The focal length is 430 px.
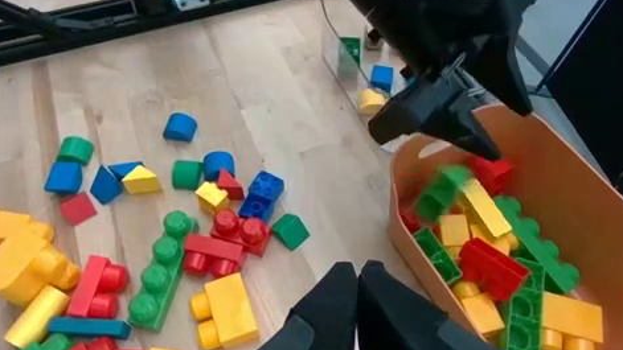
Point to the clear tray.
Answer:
(357,74)

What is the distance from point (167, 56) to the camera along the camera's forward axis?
0.660m

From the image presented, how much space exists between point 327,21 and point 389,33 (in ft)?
1.137

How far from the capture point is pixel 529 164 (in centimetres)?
47.5

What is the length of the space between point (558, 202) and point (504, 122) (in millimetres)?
105

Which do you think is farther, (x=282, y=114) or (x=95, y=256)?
(x=282, y=114)

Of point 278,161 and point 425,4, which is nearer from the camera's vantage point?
point 425,4

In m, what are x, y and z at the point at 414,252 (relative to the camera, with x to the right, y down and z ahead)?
(0.104, 0.079, 0.424)

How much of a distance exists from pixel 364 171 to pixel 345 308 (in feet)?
1.579

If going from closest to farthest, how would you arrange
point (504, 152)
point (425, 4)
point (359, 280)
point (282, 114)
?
point (359, 280), point (425, 4), point (504, 152), point (282, 114)

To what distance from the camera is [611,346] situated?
406 millimetres

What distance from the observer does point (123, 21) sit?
672 mm

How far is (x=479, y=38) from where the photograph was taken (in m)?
0.350

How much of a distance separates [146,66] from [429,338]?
2.182 feet

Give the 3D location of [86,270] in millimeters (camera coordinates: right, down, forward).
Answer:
(-230, 98, 432)

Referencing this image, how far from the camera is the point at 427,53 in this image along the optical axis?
1.105 feet

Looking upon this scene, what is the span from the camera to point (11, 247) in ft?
1.347

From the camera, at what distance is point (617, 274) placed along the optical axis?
41.9 centimetres
